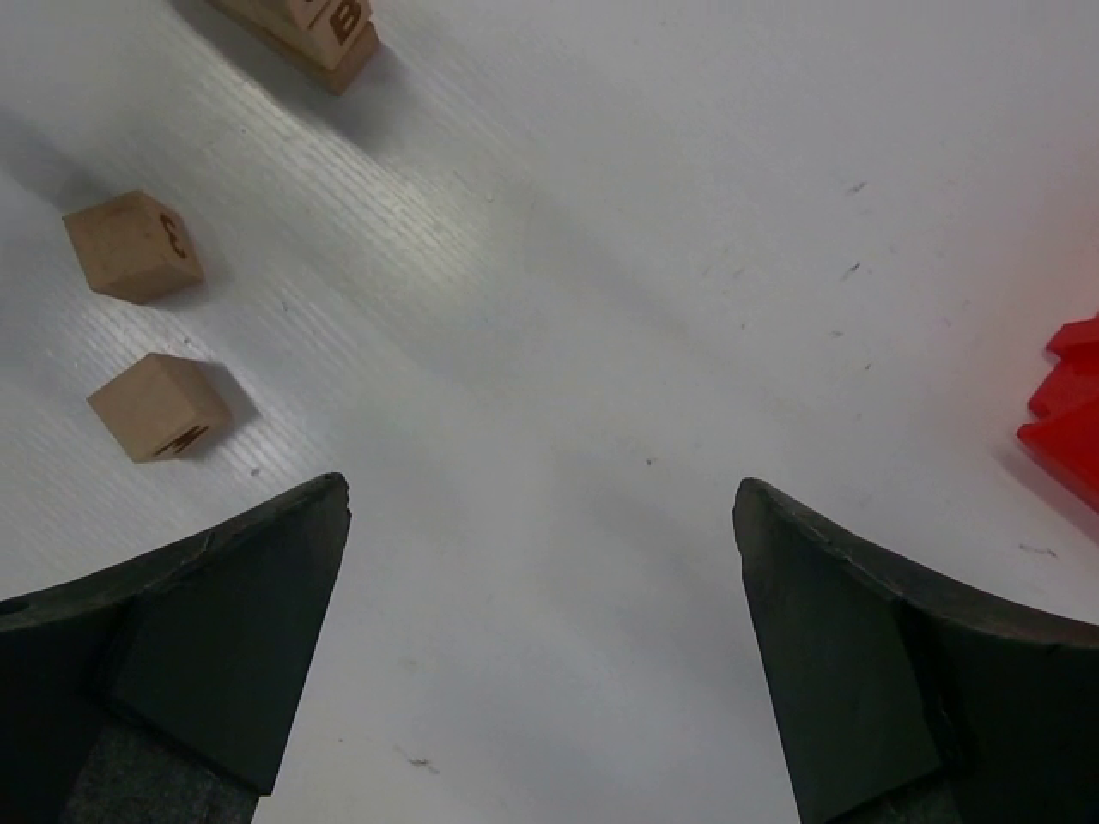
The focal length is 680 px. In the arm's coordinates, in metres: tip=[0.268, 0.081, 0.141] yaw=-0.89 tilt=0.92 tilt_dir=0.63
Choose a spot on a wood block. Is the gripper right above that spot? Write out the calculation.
Wood block: at (162, 407)
Going straight down, the gripper lands at: (532, 466)
Offset right in the picture: about -0.135 m
Offset up in the picture: about 0.022 m
Picture right, in the arm's axes = (cos(yaw), sin(yaw)) = (cos(-0.89), sin(-0.89)) = (0.629, -0.777)
Picture up, in the arm's axes = (-sin(yaw), cos(yaw)) = (0.777, 0.629)
Move = offset right * picture right + offset up * picture up = -0.135 * (0.629, -0.777) + 0.022 * (0.777, 0.629) = (-0.068, 0.119) m
Target = tip + move = (0.268, 0.081) + (-0.068, 0.119) = (0.200, 0.200) m
Distance to move = sqrt((-0.068)^2 + 0.119^2) = 0.137 m
Lined up (within 0.02 m)? 0.137 >= 0.02, so no
